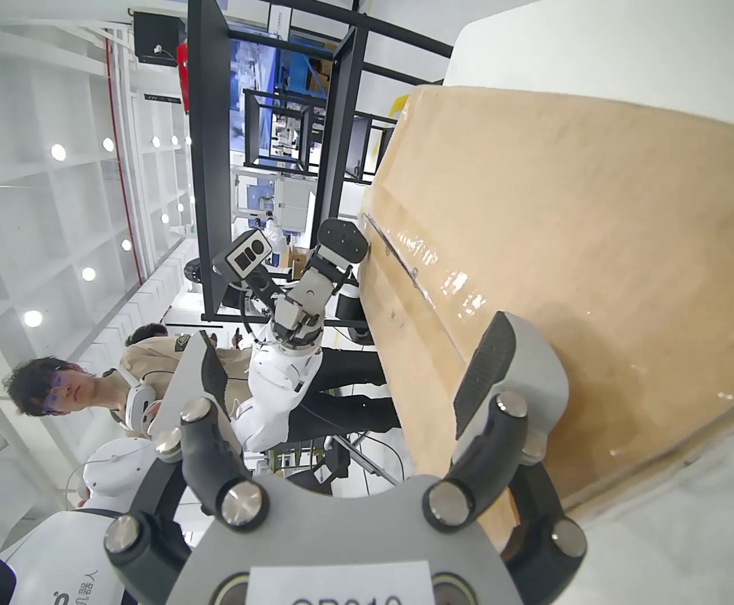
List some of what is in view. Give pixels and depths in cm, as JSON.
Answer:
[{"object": "box", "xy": [545, 230], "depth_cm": 10.8}]

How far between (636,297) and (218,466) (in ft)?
0.40

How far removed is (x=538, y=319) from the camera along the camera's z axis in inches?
4.07

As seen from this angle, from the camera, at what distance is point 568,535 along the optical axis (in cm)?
6.3

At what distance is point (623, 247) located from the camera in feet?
0.28

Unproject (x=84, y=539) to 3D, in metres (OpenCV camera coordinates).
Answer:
(-0.363, 0.316, 0.346)

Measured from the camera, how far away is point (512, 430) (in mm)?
64

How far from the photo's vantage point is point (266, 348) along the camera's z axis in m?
0.41

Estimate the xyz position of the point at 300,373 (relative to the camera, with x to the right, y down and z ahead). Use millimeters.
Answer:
(-84, 108, 433)

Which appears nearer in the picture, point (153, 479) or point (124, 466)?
point (153, 479)

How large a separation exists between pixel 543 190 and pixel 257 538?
15.0 centimetres

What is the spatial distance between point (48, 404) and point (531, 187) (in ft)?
3.95

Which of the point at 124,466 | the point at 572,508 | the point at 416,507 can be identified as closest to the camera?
the point at 416,507

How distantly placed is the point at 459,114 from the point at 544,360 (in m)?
0.18

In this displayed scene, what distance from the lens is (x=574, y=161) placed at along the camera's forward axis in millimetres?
102

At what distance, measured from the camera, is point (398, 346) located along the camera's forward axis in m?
0.23

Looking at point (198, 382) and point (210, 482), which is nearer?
point (210, 482)

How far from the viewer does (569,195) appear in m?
0.10
